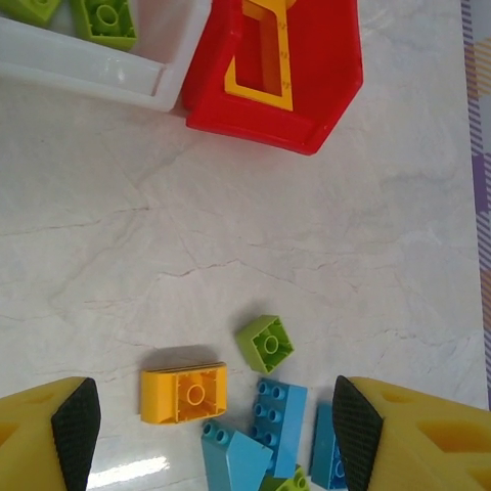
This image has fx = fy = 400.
Please say if the orange brick is on the left or right of the tool. Left
Tell me how much farther the gripper must advance to line up with the orange brick. Roughly 0.123 m
